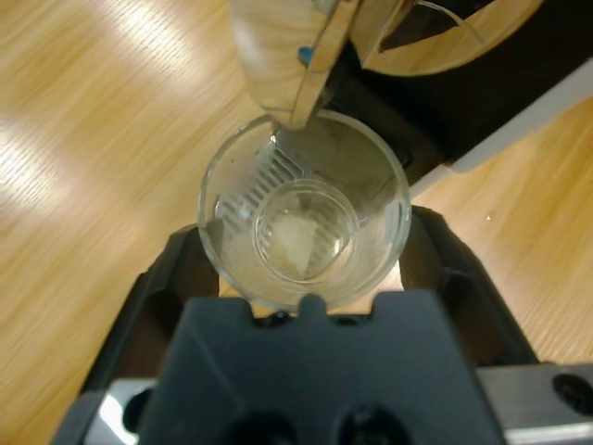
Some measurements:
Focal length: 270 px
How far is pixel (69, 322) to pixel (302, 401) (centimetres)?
22.0 centimetres.
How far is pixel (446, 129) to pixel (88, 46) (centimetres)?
28.2 centimetres.
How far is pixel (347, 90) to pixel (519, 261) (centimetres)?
20.2 centimetres.
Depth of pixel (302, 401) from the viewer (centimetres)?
4.2 centimetres.
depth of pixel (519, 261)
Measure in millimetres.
206 millimetres.
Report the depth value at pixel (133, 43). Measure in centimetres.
21.7 centimetres.
